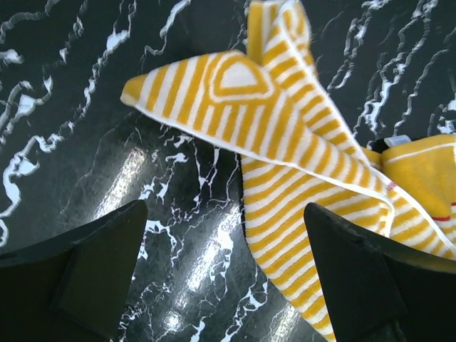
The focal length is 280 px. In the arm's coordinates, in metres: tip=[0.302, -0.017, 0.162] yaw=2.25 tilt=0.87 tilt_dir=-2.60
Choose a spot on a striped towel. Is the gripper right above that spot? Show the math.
Striped towel: at (261, 106)
Where the gripper would land: (204, 191)
Error right in the image ~ 0.048 m
Error up in the image ~ 0.081 m
Image right, in the arm's axes = (cos(yaw), sin(yaw)) = (cos(2.25), sin(2.25)) = (-0.628, 0.778)
Image up, in the arm's axes = (-sin(yaw), cos(yaw)) = (-0.778, -0.628)
Move = error right * image right + error up * image up = 0.048 * (-0.628, 0.778) + 0.081 * (-0.778, -0.628) = (-0.093, -0.014) m
Target = tip + move = (0.302, -0.017) + (-0.093, -0.014) = (0.209, -0.031) m
Length of the move = sqrt((-0.093)**2 + (-0.014)**2) = 0.094 m
Lined up (within 0.02 m)? 0.094 >= 0.02, so no
